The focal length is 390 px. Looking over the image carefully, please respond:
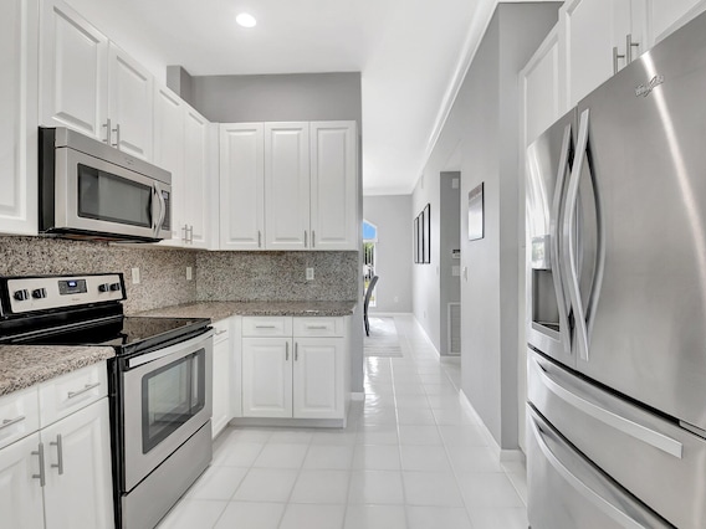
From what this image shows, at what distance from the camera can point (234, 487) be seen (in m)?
2.16

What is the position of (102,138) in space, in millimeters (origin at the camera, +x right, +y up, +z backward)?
(-1243, 628, -1962)

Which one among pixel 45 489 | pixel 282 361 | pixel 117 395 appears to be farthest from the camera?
pixel 282 361

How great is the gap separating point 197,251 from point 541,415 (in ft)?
9.61

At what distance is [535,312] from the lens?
1.61 meters

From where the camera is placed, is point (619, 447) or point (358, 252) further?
point (358, 252)

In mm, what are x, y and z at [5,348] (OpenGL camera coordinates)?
(-1358, -329, -1557)

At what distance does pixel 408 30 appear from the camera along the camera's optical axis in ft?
9.01

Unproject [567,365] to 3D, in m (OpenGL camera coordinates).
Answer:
(0.73, -0.35, -1.29)

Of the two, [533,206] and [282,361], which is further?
[282,361]

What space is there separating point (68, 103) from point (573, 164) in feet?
6.74

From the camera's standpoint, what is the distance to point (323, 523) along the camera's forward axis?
6.07 ft

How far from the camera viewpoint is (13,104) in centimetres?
148

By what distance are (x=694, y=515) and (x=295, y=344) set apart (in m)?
2.34

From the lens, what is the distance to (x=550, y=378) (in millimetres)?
1385

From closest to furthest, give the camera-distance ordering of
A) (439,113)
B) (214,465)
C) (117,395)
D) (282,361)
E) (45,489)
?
1. (45,489)
2. (117,395)
3. (214,465)
4. (282,361)
5. (439,113)

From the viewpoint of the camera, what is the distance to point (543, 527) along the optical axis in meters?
1.42

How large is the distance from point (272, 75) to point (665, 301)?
133 inches

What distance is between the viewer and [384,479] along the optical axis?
221 cm

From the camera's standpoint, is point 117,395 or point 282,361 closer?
point 117,395

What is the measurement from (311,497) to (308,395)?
2.74ft

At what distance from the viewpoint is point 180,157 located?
8.96 feet

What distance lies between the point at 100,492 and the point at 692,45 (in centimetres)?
228
